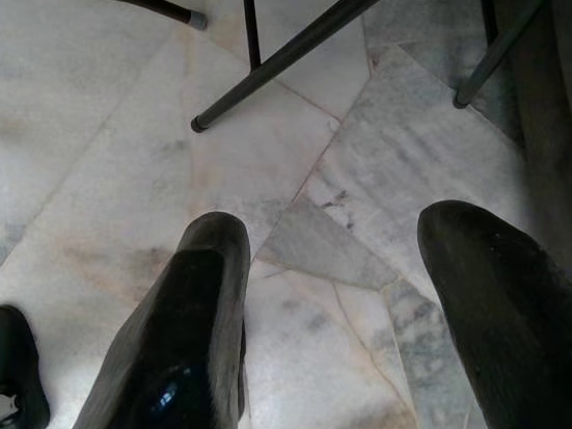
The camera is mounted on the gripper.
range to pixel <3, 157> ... 652 mm
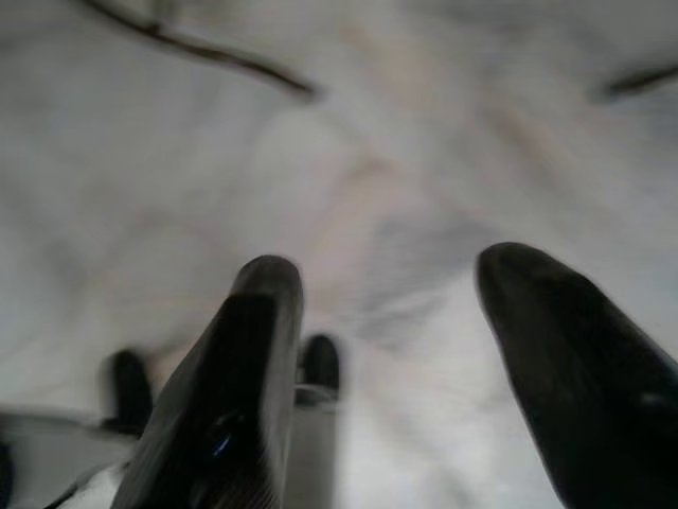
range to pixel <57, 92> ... 808 mm
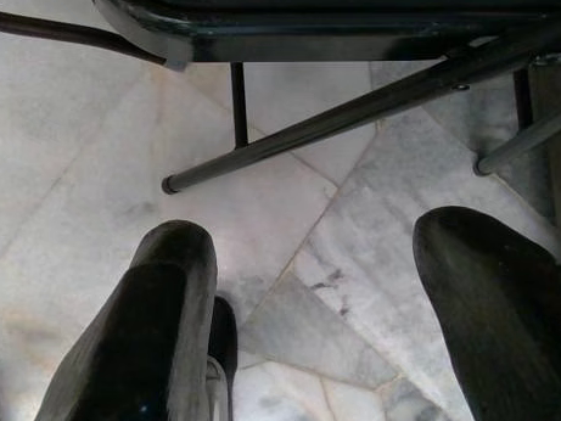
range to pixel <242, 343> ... 656 mm
